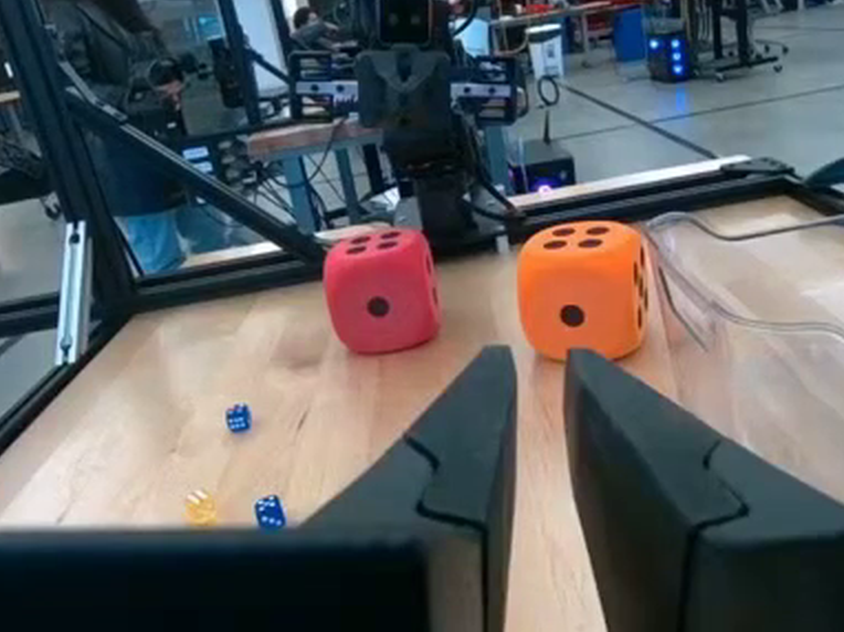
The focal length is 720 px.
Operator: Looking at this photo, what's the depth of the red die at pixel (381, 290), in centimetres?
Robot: Roughly 55.4 cm
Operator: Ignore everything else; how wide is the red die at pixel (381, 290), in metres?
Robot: Roughly 0.082 m
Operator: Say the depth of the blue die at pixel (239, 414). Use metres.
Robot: Roughly 0.504 m
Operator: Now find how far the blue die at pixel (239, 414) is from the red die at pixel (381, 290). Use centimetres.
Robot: Roughly 13.6 cm
